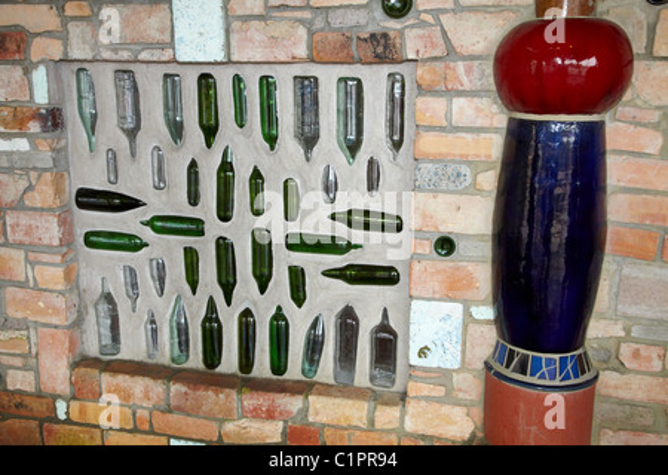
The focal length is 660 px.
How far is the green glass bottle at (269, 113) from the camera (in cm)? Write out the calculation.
Edges: (267, 75), (270, 149)
Real size ≈ 21.8 cm
Apparent size = sqrt((270 - 267)^2 + (149 - 75)^2) = 74 px
Distance from the camera = focal length * real size / apparent size = 660 * 21.8 / 74 = 194.4 cm
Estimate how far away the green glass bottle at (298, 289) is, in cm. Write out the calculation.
Edges: (296, 266), (299, 307)
Real size ≈ 12.8 cm
Apparent size = sqrt((299 - 296)^2 + (307 - 266)^2) = 41 px
Distance from the camera = focal length * real size / apparent size = 660 * 12.8 / 41 = 206.0 cm
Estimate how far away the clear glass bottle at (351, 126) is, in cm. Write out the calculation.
Edges: (350, 77), (350, 164)
Real size ≈ 24.9 cm
Apparent size = 164 - 77 = 87 px
Distance from the camera = focal length * real size / apparent size = 660 * 24.9 / 87 = 188.9 cm
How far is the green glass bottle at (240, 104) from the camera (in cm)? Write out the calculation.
Edges: (238, 74), (241, 128)
Real size ≈ 16.1 cm
Apparent size = sqrt((241 - 238)^2 + (128 - 74)^2) = 54 px
Distance from the camera = focal length * real size / apparent size = 660 * 16.1 / 54 = 196.8 cm
